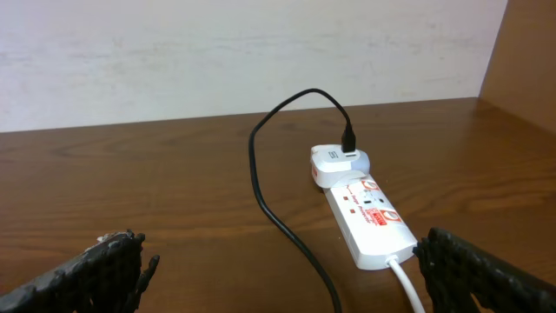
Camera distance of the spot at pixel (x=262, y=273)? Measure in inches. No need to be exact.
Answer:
11 inches
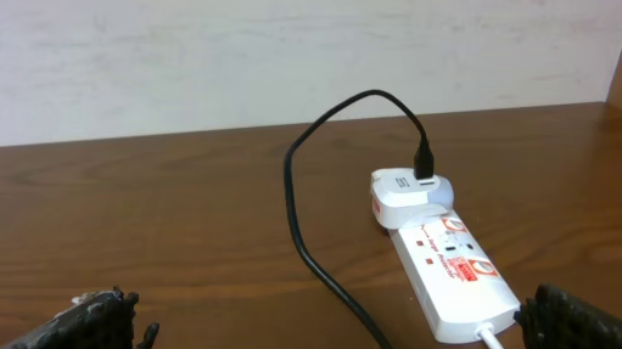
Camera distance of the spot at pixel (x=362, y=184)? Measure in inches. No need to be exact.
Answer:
18 inches
